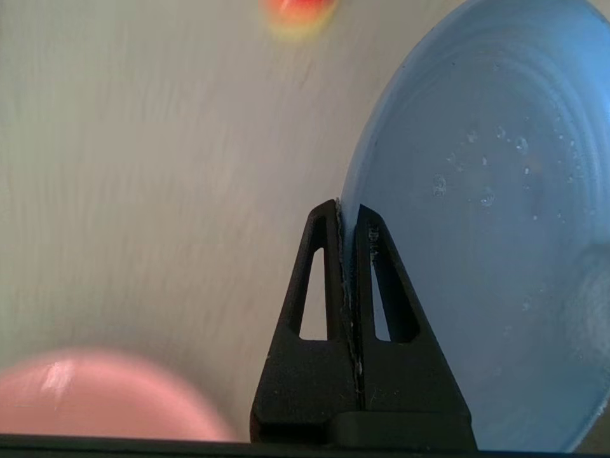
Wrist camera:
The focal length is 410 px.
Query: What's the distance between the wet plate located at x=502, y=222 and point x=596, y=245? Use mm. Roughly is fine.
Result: 59 millimetres
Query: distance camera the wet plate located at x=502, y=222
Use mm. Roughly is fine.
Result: 191 millimetres
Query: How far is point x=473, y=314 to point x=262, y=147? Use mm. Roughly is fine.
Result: 166 millimetres
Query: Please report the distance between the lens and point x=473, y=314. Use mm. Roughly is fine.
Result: 191 millimetres
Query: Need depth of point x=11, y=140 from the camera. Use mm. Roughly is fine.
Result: 264 millimetres
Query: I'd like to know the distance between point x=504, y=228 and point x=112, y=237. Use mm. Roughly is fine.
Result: 222 millimetres
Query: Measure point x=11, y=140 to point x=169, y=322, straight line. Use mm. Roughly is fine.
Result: 157 millimetres
